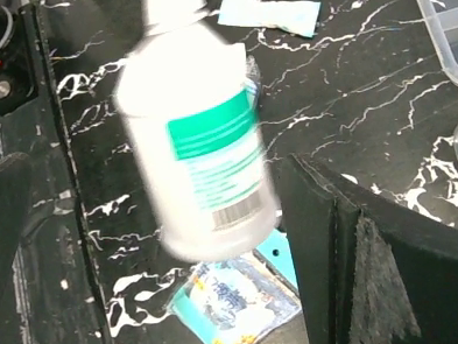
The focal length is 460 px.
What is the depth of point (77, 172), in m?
0.42
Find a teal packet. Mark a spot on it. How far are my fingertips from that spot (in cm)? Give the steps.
Where the fingertips would meet: at (155, 161), depth ≈ 14.9 cm
Teal packet: at (232, 302), depth ≈ 31.0 cm
Ahead = object depth - fingertip depth = 31.0 - 14.9 = 16.1 cm
Right of the fingertips ≈ 4.4 cm
Down from the fingertips ≈ 11.4 cm
Straight-line distance = √(ahead² + right² + down²) = √(16.1² + 4.4² + 11.4²) = 20.2 cm
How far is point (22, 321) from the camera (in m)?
0.38
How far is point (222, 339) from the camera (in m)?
0.30
